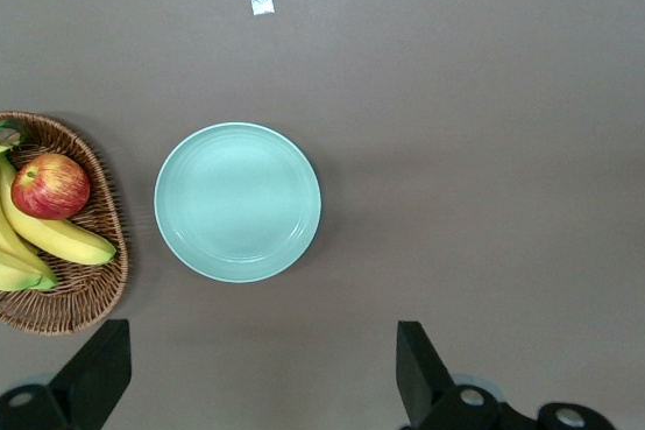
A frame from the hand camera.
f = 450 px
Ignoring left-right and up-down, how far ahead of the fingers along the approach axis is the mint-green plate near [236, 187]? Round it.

39 cm.

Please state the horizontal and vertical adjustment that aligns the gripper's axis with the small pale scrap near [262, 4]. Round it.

Left 3 cm, up 21 cm.

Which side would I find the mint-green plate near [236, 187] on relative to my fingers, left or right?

Left.

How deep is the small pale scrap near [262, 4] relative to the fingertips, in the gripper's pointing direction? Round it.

38 cm.

